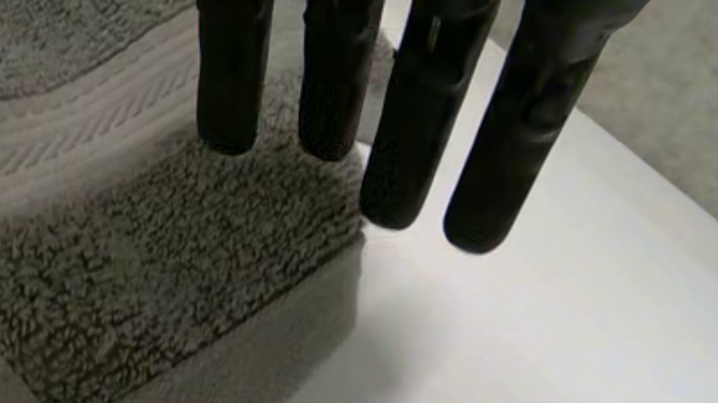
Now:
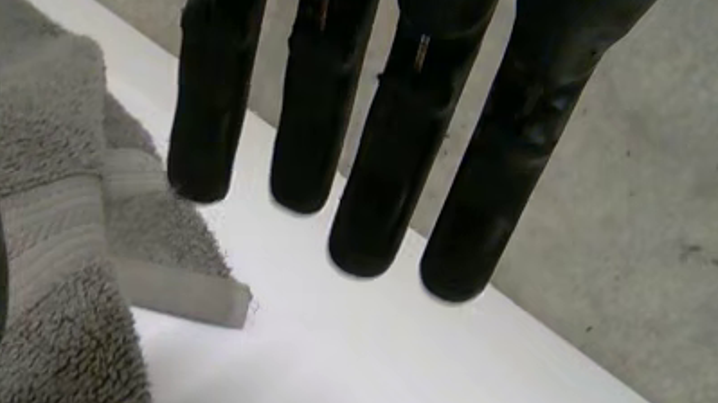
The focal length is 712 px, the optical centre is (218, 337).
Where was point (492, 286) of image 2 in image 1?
[656, 172]
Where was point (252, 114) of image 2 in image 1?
out of view
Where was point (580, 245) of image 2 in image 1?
out of view
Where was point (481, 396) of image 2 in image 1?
[657, 265]
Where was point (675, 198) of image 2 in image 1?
out of view
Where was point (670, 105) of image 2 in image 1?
out of view
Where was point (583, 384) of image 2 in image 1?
out of view
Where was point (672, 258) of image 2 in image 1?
out of view
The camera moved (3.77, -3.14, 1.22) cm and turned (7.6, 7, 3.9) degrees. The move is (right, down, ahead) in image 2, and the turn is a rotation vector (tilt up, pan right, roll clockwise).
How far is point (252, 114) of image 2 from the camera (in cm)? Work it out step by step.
Same point in image 1: out of view, so can't triangulate
Depth ≈ 64.6 cm
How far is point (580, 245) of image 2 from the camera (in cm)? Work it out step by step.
Same point in image 1: out of view, so can't triangulate
Depth ≈ 55.3 cm
